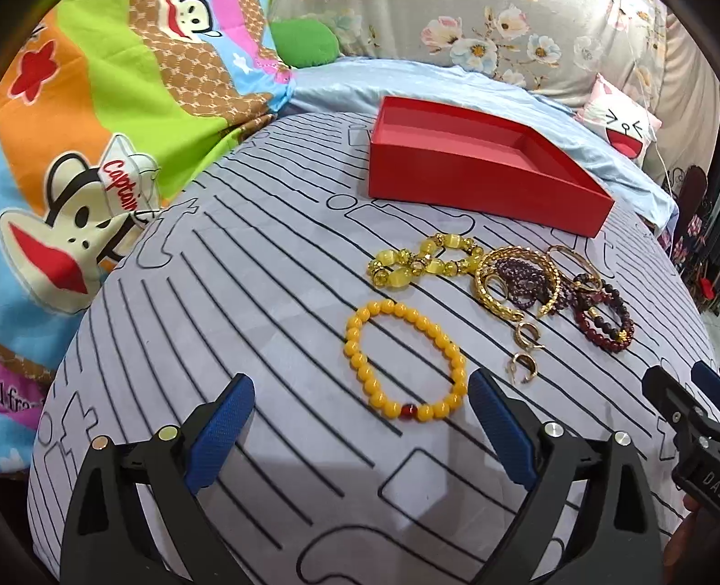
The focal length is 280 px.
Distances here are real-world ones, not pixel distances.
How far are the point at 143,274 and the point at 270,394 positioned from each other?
0.141 meters

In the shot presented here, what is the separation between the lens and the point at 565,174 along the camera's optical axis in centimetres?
25.3

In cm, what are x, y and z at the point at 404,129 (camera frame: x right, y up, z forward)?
(6.5, 23.8, 35.6)

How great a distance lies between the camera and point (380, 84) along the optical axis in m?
0.484

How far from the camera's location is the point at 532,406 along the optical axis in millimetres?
116

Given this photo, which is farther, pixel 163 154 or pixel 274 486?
pixel 163 154

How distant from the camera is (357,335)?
0.457ft

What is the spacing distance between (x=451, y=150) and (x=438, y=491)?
14.17 inches

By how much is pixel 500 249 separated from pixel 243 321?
0.550 feet

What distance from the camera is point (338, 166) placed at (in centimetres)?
26.6

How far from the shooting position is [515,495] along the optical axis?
0.087 meters

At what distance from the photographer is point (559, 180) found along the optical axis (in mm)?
176

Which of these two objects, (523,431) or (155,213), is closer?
(523,431)

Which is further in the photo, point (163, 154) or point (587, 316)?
point (163, 154)

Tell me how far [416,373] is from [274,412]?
0.070m

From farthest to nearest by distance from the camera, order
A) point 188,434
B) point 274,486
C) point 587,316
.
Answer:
point 587,316, point 274,486, point 188,434

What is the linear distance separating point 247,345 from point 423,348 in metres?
0.091

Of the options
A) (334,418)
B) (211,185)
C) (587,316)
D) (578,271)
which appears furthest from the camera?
(211,185)

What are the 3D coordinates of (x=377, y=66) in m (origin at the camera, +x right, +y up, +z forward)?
(0.071, 0.888, 0.832)

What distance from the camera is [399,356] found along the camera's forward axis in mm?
137

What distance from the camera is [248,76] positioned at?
1.310 ft

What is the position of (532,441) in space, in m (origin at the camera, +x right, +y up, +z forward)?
(0.050, -0.043, 0.061)

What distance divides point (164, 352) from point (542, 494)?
175 millimetres
